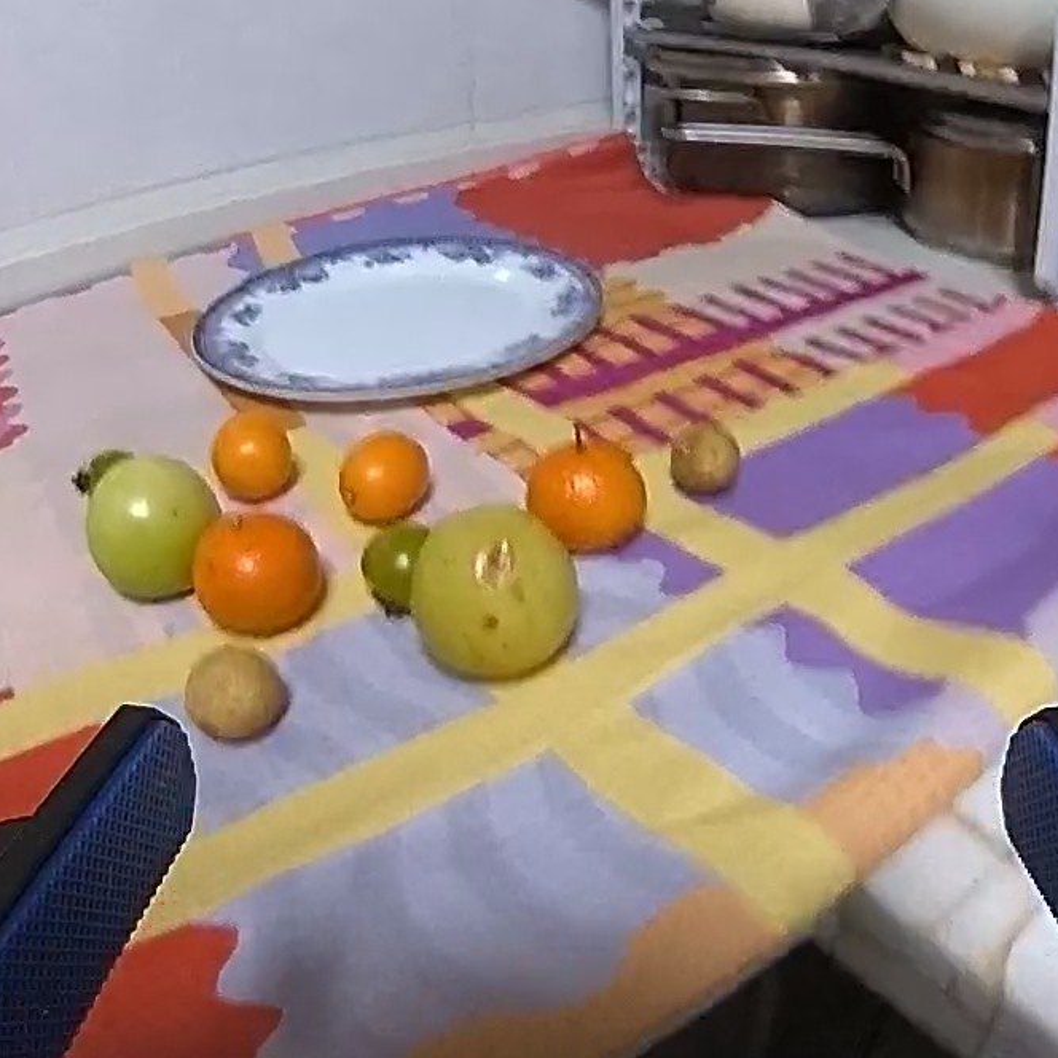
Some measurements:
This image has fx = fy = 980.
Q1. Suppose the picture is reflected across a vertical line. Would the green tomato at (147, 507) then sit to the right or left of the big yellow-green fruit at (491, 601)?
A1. right

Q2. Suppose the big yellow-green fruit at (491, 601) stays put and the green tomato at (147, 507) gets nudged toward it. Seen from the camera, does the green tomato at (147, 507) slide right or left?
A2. right

